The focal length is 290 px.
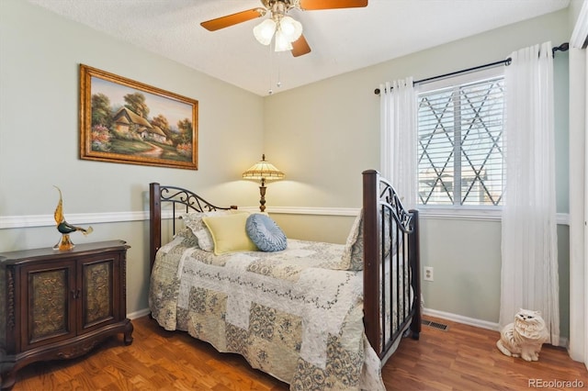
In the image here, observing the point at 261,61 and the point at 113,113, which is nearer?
the point at 113,113

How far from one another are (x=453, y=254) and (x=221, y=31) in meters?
2.76

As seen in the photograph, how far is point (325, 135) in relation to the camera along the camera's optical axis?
11.0 ft

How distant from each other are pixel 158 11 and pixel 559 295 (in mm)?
3599

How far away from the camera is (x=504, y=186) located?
2.30 meters

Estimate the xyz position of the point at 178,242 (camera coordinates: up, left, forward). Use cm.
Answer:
(-41, 101, 254)

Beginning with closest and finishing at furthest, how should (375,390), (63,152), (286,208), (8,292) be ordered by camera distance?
(375,390) → (8,292) → (63,152) → (286,208)

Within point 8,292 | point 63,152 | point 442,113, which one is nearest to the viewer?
point 8,292

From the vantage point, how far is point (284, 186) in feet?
12.3

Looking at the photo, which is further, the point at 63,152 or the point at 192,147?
the point at 192,147

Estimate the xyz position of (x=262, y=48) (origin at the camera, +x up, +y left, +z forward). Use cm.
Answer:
(137, 30, 270)

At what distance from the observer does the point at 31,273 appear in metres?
1.76

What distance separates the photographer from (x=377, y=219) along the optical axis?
1.44 m

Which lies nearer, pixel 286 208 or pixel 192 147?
pixel 192 147

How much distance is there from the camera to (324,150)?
11.1 feet

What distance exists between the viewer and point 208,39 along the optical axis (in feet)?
8.33

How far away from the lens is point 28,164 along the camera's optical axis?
2059 mm

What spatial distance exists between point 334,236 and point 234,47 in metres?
2.18

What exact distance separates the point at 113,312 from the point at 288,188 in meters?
2.24

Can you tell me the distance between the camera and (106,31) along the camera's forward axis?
2416mm

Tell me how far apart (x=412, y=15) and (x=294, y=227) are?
246 centimetres

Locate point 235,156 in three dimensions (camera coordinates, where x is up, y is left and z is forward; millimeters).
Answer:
(481, 719, 3576)

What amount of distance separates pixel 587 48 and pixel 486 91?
67 cm
